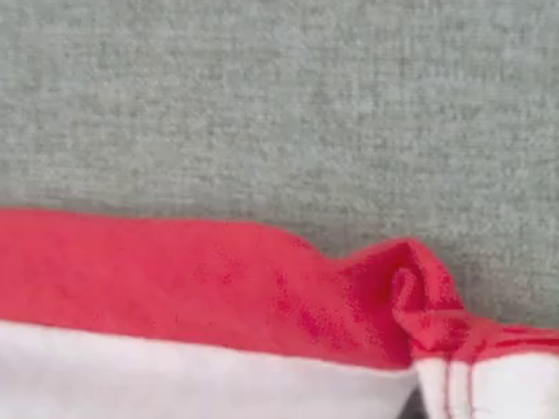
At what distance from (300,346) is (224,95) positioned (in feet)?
0.128

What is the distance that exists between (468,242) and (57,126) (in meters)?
0.068

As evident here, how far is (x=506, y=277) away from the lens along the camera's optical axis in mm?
89

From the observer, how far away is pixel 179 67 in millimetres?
114

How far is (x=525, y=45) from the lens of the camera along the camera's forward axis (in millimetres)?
89

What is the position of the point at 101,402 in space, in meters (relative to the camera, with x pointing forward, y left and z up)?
(0.113, 0.027, -0.030)

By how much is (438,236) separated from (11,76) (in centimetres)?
7.5

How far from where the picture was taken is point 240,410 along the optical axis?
102 millimetres

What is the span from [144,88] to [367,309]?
1.96 inches

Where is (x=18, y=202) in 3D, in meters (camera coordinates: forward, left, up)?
(0.127, 0.040, 0.000)

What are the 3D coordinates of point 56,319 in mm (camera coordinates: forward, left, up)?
(116, 33, -17)

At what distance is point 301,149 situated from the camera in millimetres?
104

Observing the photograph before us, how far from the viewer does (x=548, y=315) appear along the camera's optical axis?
0.282 feet

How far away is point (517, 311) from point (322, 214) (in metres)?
0.032

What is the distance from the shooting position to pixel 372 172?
9.9cm

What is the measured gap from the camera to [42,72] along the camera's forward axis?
12.5 cm

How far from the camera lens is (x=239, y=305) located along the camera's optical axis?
100mm
